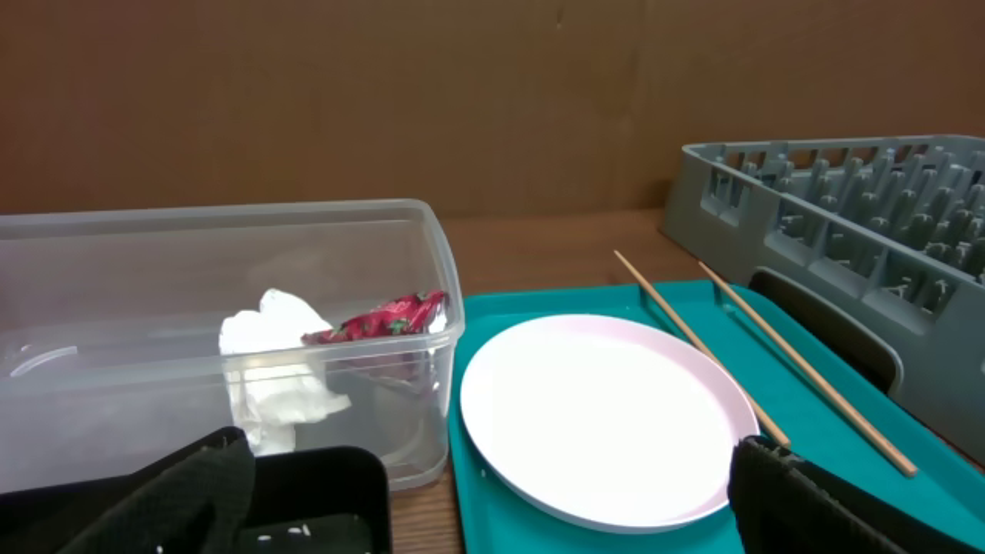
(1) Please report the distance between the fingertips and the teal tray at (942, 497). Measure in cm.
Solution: Approx. 34.3 cm
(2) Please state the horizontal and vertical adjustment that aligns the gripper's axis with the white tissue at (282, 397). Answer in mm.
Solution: 101 mm to the left, then 84 mm down
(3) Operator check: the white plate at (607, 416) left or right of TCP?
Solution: Right
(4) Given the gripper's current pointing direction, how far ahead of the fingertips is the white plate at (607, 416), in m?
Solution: Approx. 0.187 m
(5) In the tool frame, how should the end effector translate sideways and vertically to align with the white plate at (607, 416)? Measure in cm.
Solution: 7.5 cm to the right, then 15.6 cm down
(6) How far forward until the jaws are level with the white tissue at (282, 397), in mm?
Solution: Approx. 118 mm
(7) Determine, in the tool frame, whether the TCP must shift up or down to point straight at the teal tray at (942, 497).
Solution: Down
